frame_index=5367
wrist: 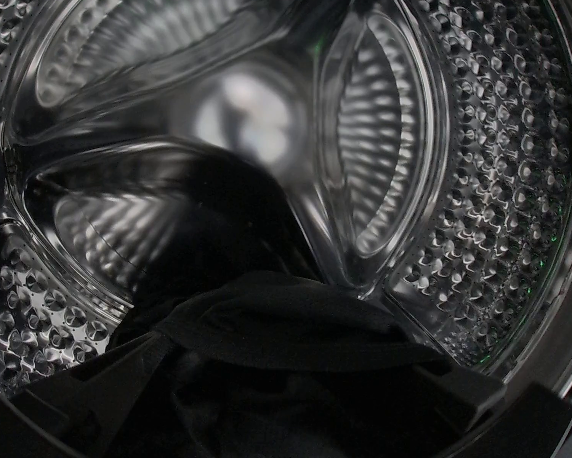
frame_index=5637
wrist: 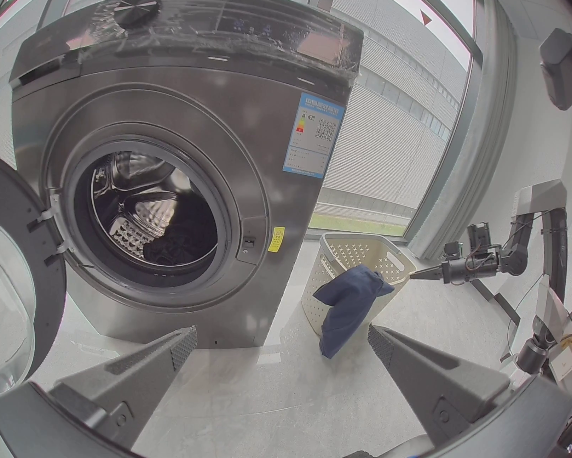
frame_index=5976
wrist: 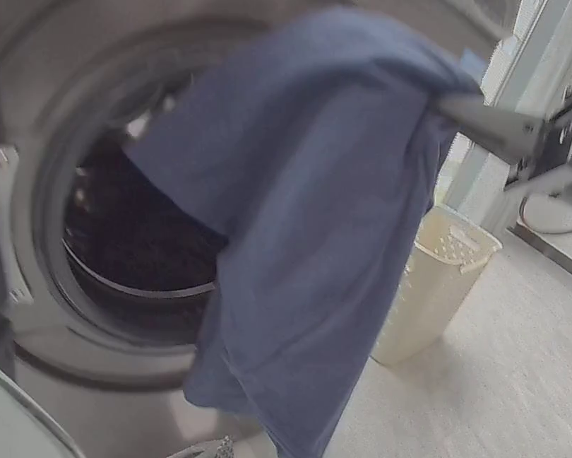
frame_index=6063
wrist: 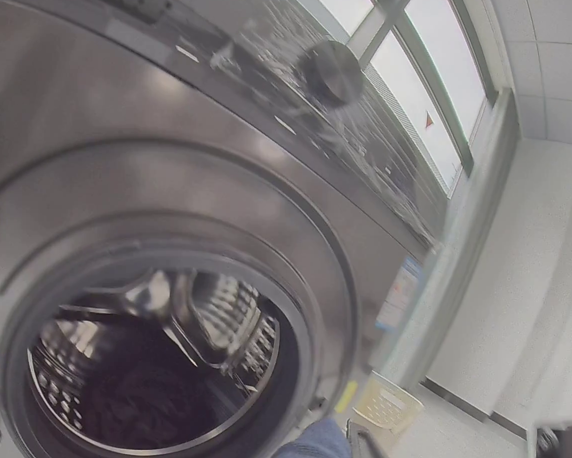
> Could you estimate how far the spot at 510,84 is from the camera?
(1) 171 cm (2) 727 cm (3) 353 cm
(1)
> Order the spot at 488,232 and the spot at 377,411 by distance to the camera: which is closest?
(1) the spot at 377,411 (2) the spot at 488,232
(1)
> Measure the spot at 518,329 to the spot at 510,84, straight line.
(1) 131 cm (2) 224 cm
(2)
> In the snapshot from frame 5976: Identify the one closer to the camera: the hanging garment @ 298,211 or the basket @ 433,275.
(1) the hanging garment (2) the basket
(1)
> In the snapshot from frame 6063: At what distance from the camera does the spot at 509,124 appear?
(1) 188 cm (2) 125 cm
(1)
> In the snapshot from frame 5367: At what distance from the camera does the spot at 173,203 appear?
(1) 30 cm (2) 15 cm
(2)
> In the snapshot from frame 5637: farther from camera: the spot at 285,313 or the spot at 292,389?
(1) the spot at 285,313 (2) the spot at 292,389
(1)
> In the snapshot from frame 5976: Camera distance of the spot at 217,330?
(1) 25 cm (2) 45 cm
(1)
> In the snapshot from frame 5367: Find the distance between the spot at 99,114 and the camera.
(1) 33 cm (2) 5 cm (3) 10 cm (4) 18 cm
(3)
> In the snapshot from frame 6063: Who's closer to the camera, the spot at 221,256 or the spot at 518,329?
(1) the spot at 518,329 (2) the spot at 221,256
(2)
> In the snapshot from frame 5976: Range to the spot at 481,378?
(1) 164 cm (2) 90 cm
(2)
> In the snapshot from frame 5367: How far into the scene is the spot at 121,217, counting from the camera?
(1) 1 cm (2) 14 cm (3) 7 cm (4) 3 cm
(2)
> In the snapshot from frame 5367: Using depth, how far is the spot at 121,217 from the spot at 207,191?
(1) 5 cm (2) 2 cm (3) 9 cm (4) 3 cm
(3)
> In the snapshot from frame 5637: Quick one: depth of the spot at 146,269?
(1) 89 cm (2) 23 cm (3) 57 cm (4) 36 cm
(4)
